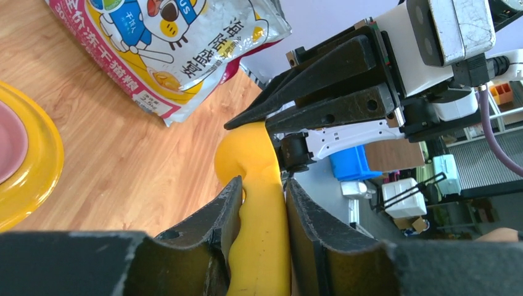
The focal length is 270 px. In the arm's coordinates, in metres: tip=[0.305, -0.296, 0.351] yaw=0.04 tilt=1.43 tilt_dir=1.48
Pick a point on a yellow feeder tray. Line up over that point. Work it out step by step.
Yellow feeder tray: at (26, 189)
Spot straight below the gripper: (263, 181)
Offset right in the image: about -0.087 m
Offset up in the image: about 0.047 m, after correcting for the viewing angle (in raw pixels, the point is below the landing spot)
Image right, in the arm's axes = (cos(yaw), sin(yaw)) = (cos(0.04), sin(0.04)) = (0.999, 0.040)
Image up, in the arm's axes = (-sin(yaw), cos(yaw)) = (-0.040, 0.999)
Move = offset right * image right + offset up * image up = -0.087 * (0.999, 0.040) + 0.047 * (-0.040, 0.999) = (-0.089, 0.043) m
New position = tip + move = (0.305, -0.296) + (-0.089, 0.043) = (0.216, -0.253) m
Distance to move = sqrt((-0.089)^2 + 0.043^2) = 0.099 m
Lined up already (within 0.02 m)? 0.099 >= 0.02, so no
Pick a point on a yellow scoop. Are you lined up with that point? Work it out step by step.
Yellow scoop: at (245, 158)
Spot straight below the gripper: (263, 181)
Offset right in the image: about -0.002 m
Offset up in the image: about 0.018 m
Image right, in the arm's axes = (cos(yaw), sin(yaw)) = (cos(0.04), sin(0.04)) = (0.999, 0.040)
Image up, in the arm's axes = (-sin(yaw), cos(yaw)) = (-0.040, 0.999)
Move = offset right * image right + offset up * image up = -0.002 * (0.999, 0.040) + 0.018 * (-0.040, 0.999) = (-0.003, 0.018) m
New position = tip + move = (0.305, -0.296) + (-0.003, 0.018) = (0.302, -0.278) m
Distance to move = sqrt((-0.003)^2 + 0.018^2) = 0.018 m
Lined up (within 0.02 m)? 0.018 < 0.02, so yes
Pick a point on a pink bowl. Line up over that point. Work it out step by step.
Pink bowl: at (13, 132)
Spot straight below the gripper: (263, 181)
Offset right in the image: about -0.120 m
Offset up in the image: about 0.105 m
Image right, in the arm's axes = (cos(yaw), sin(yaw)) = (cos(0.04), sin(0.04)) = (0.999, 0.040)
Image up, in the arm's axes = (-sin(yaw), cos(yaw)) = (-0.040, 0.999)
Move = offset right * image right + offset up * image up = -0.120 * (0.999, 0.040) + 0.105 * (-0.040, 0.999) = (-0.124, 0.100) m
New position = tip + move = (0.305, -0.296) + (-0.124, 0.100) = (0.181, -0.196) m
Distance to move = sqrt((-0.124)^2 + 0.100^2) = 0.159 m
Lined up already (within 0.02 m)? 0.159 >= 0.02, so no
